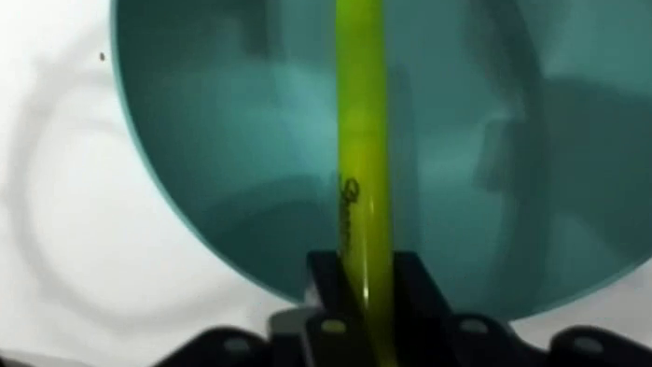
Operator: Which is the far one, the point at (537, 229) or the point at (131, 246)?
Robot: The point at (131, 246).
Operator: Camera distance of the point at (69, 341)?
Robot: About 310 mm.
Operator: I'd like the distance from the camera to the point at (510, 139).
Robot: The camera is 255 mm from the point at (510, 139).
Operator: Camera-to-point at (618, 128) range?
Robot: The camera is 232 mm from the point at (618, 128).
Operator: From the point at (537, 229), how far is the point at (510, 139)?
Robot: Close to 35 mm.
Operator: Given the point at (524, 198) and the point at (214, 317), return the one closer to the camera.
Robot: It looks like the point at (524, 198) is nearer.
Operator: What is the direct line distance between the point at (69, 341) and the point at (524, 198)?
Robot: Looks like 211 mm.
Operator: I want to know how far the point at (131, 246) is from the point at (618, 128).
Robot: Just about 189 mm.
